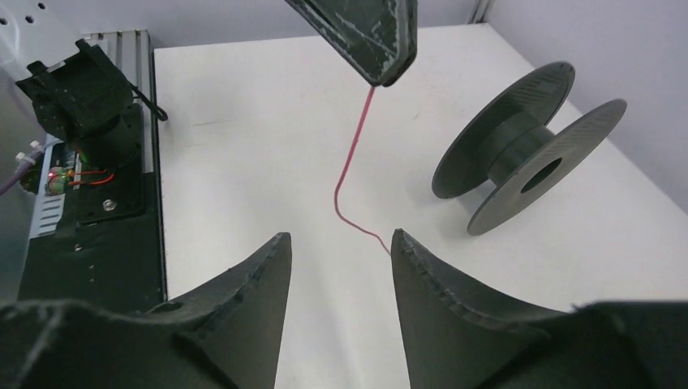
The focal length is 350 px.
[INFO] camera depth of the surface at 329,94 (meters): 0.580
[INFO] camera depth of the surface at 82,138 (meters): 0.387
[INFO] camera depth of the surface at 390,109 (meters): 0.571
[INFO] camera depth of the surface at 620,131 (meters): 0.583
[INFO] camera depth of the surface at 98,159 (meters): 0.422
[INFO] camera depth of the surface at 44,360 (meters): 0.031
